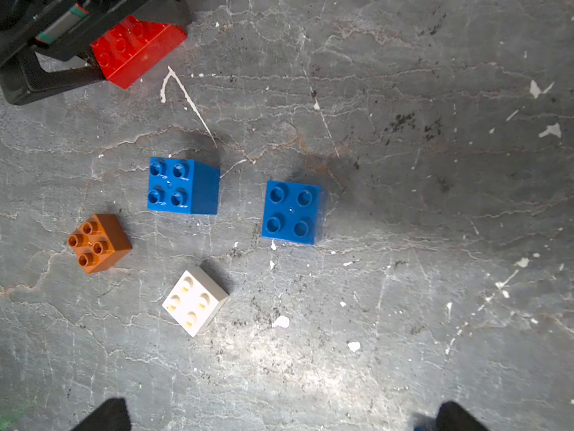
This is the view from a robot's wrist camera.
### How long do you think the blue brick is? No need to be exact. Reply in plain English.
Physically, the blue brick is about 45 millimeters in length.

### How far away from the viewer does the blue brick sit? No need to be exact. Reply in plain English.
Relative to the camera, the blue brick sits at a depth of 196 millimeters.

